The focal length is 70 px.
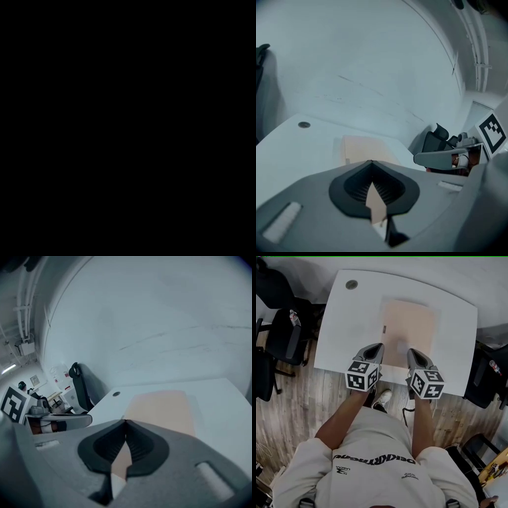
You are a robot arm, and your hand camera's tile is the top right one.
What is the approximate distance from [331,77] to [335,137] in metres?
0.367

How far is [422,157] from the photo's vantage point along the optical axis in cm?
13.7

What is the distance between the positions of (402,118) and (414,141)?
48.9cm

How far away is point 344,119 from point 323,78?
30.2cm

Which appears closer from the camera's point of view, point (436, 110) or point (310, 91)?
point (310, 91)

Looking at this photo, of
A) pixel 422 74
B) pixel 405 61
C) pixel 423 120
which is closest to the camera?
pixel 405 61

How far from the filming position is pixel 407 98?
0.650m

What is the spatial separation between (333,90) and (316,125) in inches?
9.45

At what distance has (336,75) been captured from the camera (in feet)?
1.132

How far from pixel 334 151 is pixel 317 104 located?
33.9cm

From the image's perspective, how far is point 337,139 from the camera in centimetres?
34.9

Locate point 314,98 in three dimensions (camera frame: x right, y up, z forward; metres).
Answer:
(-0.419, 0.172, 0.339)

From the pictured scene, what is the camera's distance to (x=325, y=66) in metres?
0.290

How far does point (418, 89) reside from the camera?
0.657 metres

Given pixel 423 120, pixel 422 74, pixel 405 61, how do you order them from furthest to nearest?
1. pixel 423 120
2. pixel 422 74
3. pixel 405 61

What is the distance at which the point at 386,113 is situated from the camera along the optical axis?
0.620 metres

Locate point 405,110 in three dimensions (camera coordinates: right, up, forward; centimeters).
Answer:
(22.8, 14.5, 70.1)

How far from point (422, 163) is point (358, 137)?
290mm

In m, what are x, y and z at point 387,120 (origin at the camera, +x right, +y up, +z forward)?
(0.053, 0.044, 0.664)

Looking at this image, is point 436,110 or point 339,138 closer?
point 339,138

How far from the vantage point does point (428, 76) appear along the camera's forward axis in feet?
2.115

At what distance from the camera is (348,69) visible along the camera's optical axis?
36.0 cm

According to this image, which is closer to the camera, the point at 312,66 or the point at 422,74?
the point at 312,66
